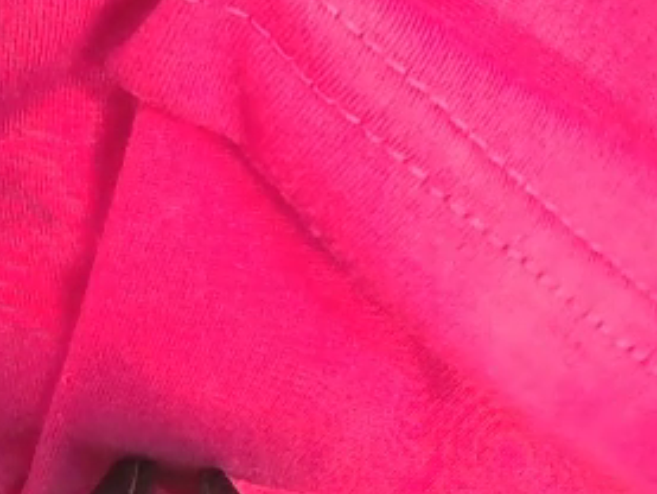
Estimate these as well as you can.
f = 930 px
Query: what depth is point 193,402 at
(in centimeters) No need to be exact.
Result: Approximately 12cm.
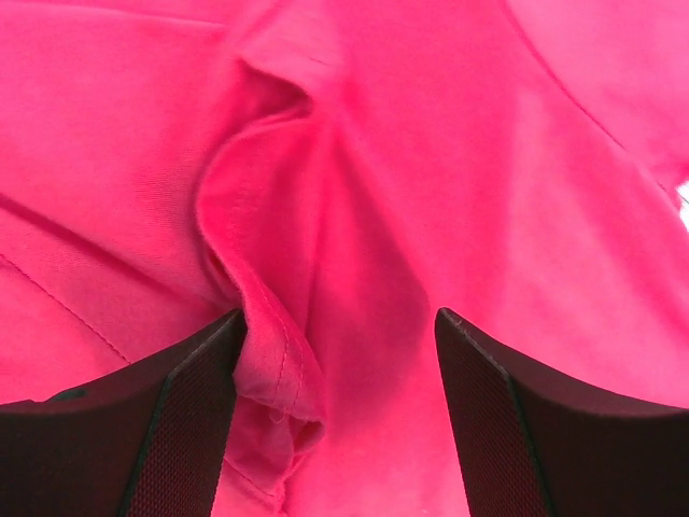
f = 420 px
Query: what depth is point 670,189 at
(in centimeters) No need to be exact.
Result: Approximately 17cm.
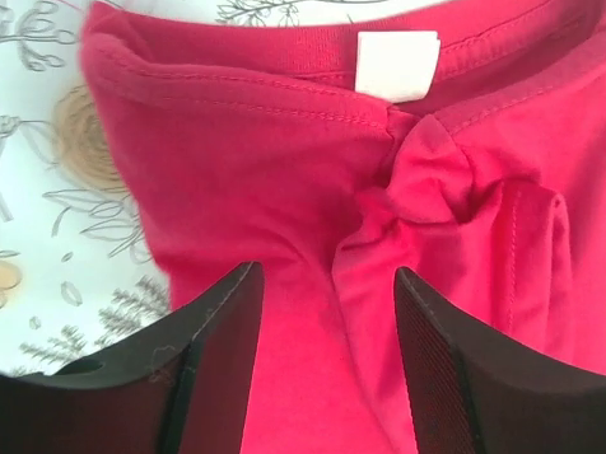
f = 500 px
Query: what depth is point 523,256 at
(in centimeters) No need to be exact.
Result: Approximately 18cm.
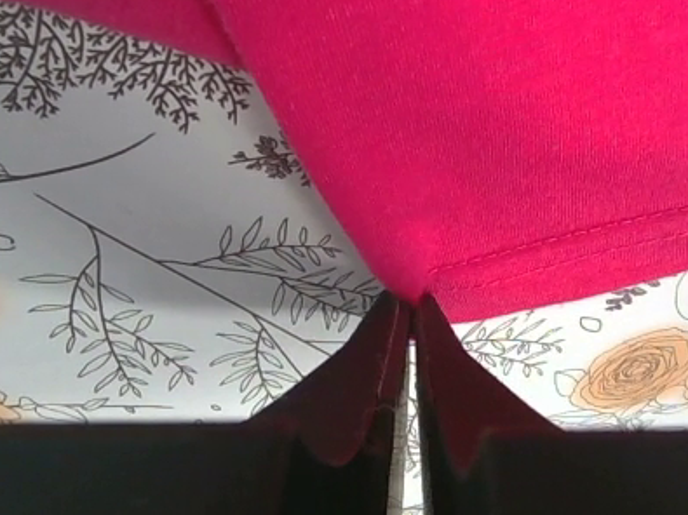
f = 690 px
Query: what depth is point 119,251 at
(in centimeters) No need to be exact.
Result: Approximately 13cm.
